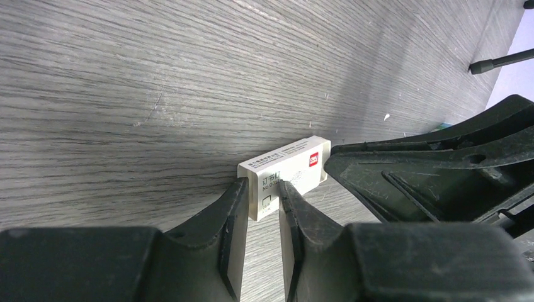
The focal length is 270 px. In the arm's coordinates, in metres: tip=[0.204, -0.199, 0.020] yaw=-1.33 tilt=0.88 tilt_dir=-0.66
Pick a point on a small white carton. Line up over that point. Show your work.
Small white carton: pixel (291, 163)
Spot straight below the gripper: (261, 185)
Gap right in the picture ~ 0.018 m
Gap up in the picture ~ 0.009 m
Picture right, in the arm's axes = (cos(yaw), sin(yaw)) = (cos(-1.33), sin(-1.33)) = (0.238, -0.971)
Picture up, in the arm's axes = (-sin(yaw), cos(yaw)) = (0.971, 0.238)
Move = gap right * picture right + gap up * picture up = 0.018 * (0.238, -0.971) + 0.009 * (0.971, 0.238) = (0.013, -0.015) m
New position = tip + move = (0.204, -0.199) + (0.013, -0.015) = (0.217, -0.214) m
Length of the move = sqrt(0.013**2 + (-0.015)**2) = 0.01985 m
Lined up to begin with (within 0.02 m)? 0.01985 < 0.02, so yes
